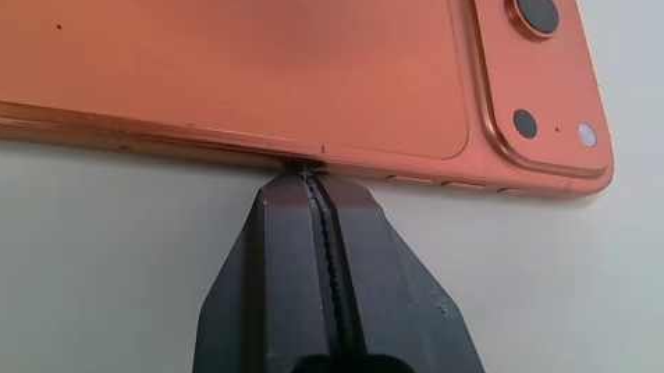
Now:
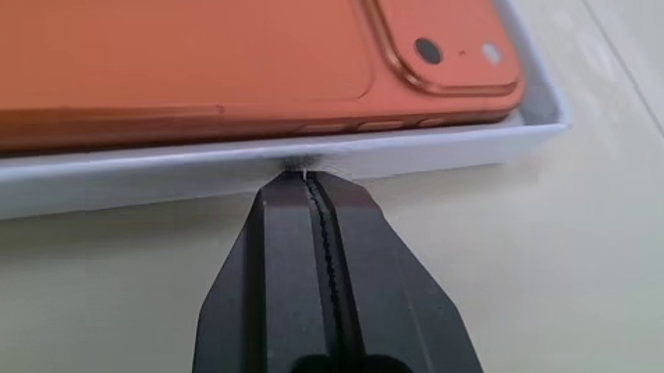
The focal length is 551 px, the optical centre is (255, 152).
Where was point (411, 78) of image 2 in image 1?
moved
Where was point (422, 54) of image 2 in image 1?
moved
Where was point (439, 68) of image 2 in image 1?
moved
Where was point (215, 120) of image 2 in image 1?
moved
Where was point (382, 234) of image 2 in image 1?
on the gripper
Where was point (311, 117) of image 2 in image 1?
moved
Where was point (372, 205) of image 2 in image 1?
on the gripper
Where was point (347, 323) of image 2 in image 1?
on the gripper
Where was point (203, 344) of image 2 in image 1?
on the gripper
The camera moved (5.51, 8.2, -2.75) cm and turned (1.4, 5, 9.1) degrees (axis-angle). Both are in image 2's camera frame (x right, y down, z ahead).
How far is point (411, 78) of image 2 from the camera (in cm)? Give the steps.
Same point in image 1: it moved, so can't triangulate
Depth by eye ≈ 11.5 cm
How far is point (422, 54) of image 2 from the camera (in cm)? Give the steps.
Same point in image 1: it moved, so can't triangulate
Depth by eye ≈ 11.8 cm
